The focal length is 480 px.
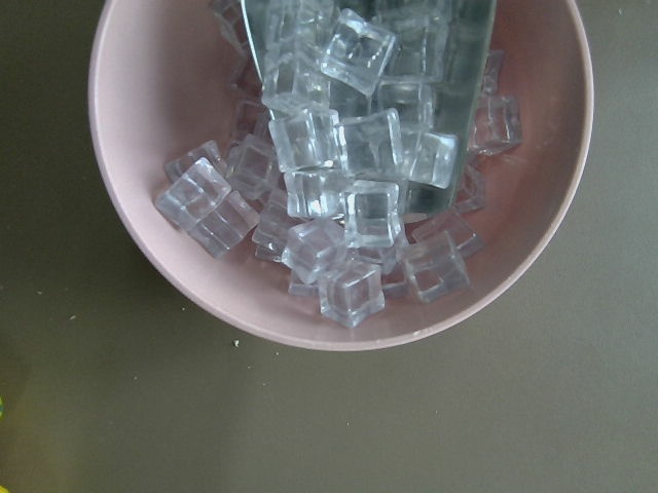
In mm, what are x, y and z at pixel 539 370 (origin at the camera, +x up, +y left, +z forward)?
(-77, -129, 293)

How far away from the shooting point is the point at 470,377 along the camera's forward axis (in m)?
0.293

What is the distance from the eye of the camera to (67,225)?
0.930 feet

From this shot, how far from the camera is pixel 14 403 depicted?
0.287 metres

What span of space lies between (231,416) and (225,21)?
22.2cm

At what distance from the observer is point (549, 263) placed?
29.0 cm

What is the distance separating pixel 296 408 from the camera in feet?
0.955

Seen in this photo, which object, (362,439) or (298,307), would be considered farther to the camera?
(362,439)

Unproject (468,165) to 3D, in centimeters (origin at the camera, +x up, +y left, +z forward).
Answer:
(4.1, -7.1, 24.5)

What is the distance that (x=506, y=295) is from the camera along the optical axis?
0.291 metres

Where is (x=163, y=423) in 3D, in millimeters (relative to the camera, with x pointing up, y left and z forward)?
(-109, 101, 290)

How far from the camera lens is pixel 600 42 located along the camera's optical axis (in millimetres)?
285

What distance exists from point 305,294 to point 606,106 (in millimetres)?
216

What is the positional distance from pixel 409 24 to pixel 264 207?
104 mm

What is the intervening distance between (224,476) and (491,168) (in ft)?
0.783

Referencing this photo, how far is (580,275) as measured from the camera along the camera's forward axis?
0.954 ft

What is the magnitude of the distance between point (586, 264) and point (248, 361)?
0.215m

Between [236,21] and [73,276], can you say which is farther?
[73,276]

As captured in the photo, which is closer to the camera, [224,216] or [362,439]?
[224,216]

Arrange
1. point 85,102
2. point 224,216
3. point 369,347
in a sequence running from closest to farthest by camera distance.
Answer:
point 369,347 < point 224,216 < point 85,102

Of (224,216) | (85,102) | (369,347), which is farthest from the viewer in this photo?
(85,102)

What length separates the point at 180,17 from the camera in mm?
221

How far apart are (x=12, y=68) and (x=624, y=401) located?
42.3 centimetres
